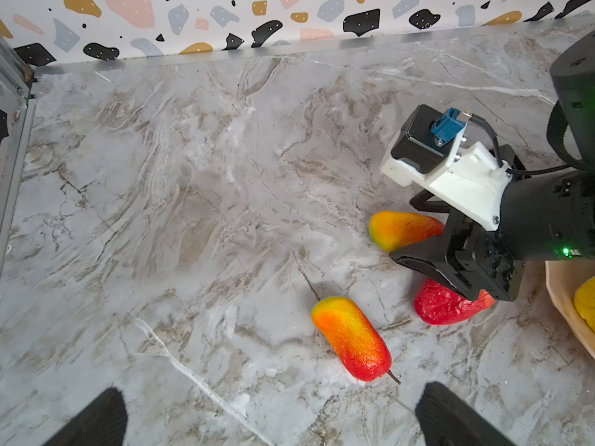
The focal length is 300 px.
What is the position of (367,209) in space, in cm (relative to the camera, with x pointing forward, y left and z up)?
(36.7, -8.1, 1.4)

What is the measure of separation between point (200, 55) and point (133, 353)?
0.401 meters

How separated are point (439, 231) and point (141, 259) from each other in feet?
1.036

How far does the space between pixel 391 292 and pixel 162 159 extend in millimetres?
309

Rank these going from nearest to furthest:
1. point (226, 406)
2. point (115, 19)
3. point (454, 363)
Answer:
point (226, 406) < point (454, 363) < point (115, 19)

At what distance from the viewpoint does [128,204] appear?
0.348 m

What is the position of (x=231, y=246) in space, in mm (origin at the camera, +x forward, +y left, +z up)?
(338, 77, -26)

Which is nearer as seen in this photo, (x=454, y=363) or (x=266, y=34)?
(x=454, y=363)

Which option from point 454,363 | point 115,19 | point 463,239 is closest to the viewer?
point 463,239

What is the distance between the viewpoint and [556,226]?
207 millimetres

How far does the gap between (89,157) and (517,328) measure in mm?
522

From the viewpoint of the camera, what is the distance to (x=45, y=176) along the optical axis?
0.354 meters

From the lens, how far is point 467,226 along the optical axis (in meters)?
0.246

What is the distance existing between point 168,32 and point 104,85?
0.388 ft

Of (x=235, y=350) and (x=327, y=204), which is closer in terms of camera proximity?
(x=235, y=350)

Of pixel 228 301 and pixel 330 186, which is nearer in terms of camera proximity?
pixel 228 301

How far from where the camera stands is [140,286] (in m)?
0.314

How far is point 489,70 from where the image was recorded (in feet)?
1.520

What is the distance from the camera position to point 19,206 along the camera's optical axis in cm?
33.6

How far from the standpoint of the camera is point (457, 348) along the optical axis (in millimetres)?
316

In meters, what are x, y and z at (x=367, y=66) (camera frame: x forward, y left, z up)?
(0.453, -0.099, 0.210)

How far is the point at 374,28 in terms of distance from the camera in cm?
49.7

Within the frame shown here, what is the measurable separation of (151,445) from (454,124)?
34.8cm
